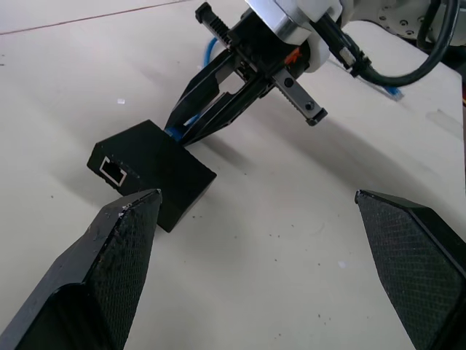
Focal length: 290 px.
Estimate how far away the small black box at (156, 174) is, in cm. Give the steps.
Real span ≈ 5.9 cm
Edge pixels: (111, 137), (193, 204)
Span in pixels = √((193 - 111)² + (204 - 137)²) = 106 px
Depth = focal length × real span / span in pixels = 290 × 5.9 / 106 = 16.1 cm
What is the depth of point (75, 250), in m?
0.06
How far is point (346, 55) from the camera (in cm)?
14.1
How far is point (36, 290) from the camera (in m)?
0.06
